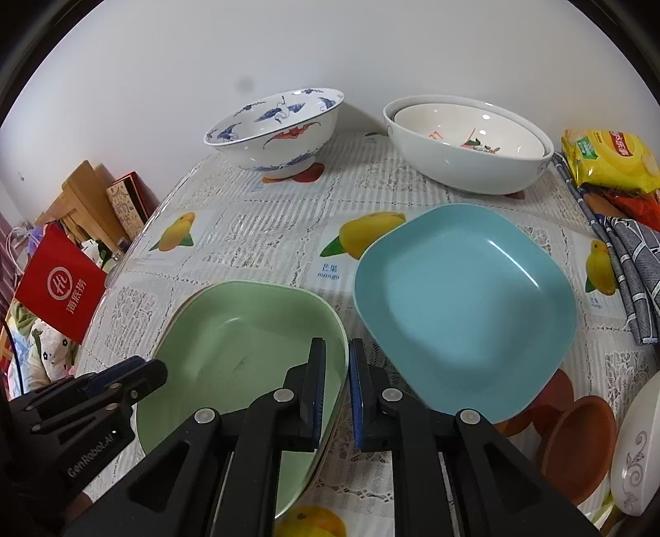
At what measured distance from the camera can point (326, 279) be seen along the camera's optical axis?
194mm

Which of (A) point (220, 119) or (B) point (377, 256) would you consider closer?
(B) point (377, 256)

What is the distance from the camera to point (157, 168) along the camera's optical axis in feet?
1.513

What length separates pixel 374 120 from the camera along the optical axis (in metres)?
0.326

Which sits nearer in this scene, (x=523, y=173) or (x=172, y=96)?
(x=523, y=173)

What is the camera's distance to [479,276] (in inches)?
6.54

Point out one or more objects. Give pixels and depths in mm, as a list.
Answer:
- green plate [239, 356]: 153 mm
- blue plate [462, 305]: 158 mm

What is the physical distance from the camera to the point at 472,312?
0.154m

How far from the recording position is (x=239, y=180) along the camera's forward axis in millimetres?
314

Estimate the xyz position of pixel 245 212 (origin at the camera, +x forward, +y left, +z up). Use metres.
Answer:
(0.265, 0.100, 0.077)

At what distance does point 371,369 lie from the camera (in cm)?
9.5

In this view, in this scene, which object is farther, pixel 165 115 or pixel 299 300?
pixel 165 115

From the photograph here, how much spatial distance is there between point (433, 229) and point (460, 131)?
0.673ft

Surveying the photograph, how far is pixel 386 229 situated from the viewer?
0.663 ft

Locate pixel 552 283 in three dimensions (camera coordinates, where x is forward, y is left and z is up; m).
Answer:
(0.132, -0.155, -0.001)

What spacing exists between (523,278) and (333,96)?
29.9 centimetres

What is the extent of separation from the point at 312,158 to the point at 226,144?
0.116 metres

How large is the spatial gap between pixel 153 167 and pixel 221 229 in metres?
0.441
